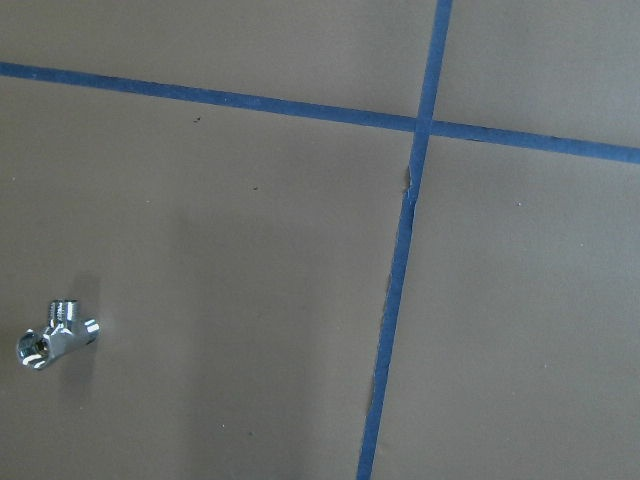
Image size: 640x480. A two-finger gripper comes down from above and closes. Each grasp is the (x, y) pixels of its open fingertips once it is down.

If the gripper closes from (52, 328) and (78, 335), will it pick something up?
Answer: No

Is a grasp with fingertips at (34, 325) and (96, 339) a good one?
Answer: Yes

